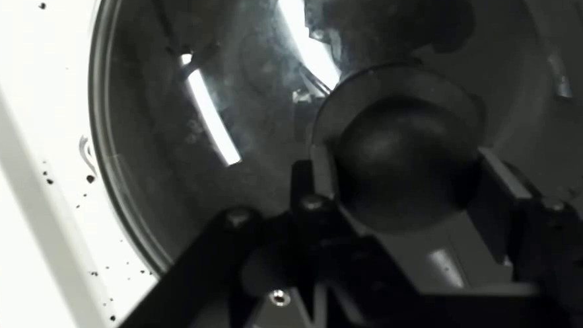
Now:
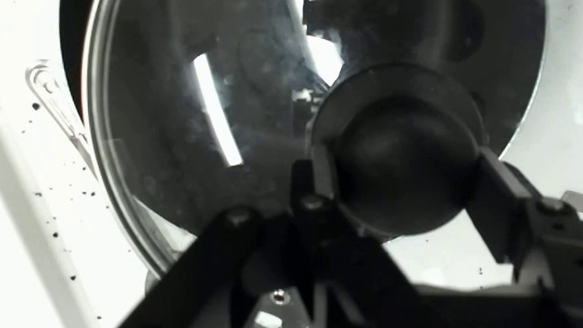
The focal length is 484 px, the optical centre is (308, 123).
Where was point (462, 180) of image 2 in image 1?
on the gripper
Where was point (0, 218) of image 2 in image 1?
[55, 301]
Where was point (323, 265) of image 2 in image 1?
on the gripper
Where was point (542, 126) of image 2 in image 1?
out of view
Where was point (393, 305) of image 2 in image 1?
on the gripper
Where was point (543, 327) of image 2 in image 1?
on the gripper
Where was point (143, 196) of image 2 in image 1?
hidden
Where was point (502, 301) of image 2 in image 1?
on the gripper
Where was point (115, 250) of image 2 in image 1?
out of view
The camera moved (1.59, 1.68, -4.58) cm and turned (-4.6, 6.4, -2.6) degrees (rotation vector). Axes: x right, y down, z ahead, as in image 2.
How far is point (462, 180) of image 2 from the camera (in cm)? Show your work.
In image 1: it moves with the camera, so can't triangulate
Depth by eye ≈ 15.1 cm
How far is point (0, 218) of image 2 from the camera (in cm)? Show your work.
In image 1: (55, 301)
Lens distortion: small
Corrected for the turn = (55, 301) rotated by (4.6, -6.4, 2.6) degrees = (-18, 255)
Shift in y = 255 - 218 = 37 px
Pixels from centre = 255 - 123 = 132 px
Depth = (focal length × move down - pixels from centre × move ahead) / shift = (484 × 1.68 - 132 × (-4.58)) / 37 = (813.12 - (-604.56)) / 37 = 1417.68 / 37 = 38.3 cm
